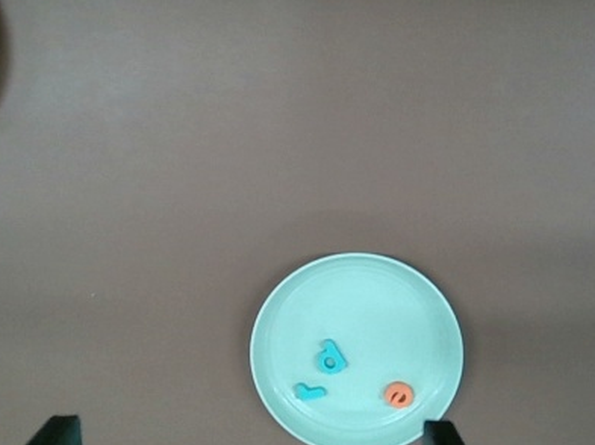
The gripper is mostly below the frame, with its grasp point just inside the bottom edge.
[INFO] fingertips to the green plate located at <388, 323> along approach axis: 39 cm
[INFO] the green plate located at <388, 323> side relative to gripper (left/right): Right
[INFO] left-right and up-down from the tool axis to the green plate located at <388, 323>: Right: 10 cm, down: 8 cm
